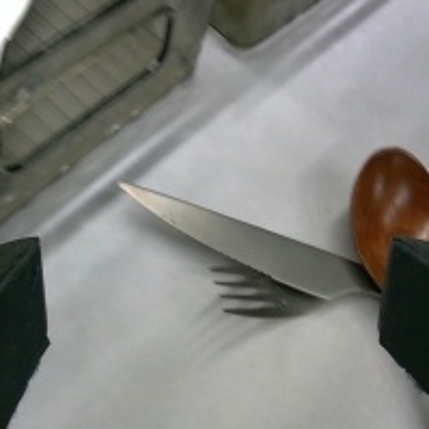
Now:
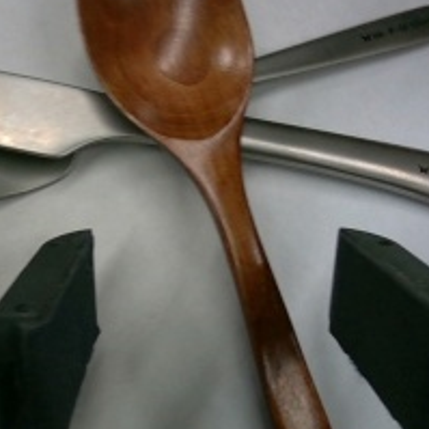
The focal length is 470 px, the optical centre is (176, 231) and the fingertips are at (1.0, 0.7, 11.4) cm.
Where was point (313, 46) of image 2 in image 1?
out of view
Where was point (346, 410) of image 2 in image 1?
out of view
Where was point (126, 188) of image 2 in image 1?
[358, 322]
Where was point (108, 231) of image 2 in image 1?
[347, 349]
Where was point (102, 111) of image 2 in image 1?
[356, 274]
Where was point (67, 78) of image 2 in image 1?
[340, 252]
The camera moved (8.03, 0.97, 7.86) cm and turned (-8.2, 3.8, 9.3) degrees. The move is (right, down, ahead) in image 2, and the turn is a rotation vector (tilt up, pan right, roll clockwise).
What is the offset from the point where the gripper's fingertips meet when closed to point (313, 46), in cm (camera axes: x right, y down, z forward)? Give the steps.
Same point in image 1: out of view, so can't triangulate
Estimated depth ~ 14.4 cm
Right of the camera = (x - centre x) * depth / focal length = (313 - 176) * 14.4 / 470 = 4.2 cm
Down from the camera = (y - centre y) * depth / focal length = (46 - 231) * 14.4 / 470 = -5.7 cm
Offset = (right, down, depth) - fingertips = (4.2, -5.7, 14.4) - (1.0, 0.7, 11.4) = (3.2, -6.4, 3.0) cm
Is that point where the fingertips would close? no
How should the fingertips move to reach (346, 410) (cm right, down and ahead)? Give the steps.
Same point in image 1: out of view, so can't triangulate
Estimated depth ~ 11.9 cm
Right of the camera = (x - centre x) * depth / focal length = (346 - 176) * 11.9 / 470 = 4.3 cm
Down from the camera = (y - centre y) * depth / focal length = (410 - 231) * 11.9 / 470 = 4.5 cm
Offset = (right, down, depth) - fingertips = (4.3, 4.5, 11.9) - (1.0, 0.7, 11.4) = (3.3, 3.8, 0.5) cm
Is that point where the fingertips would close? no
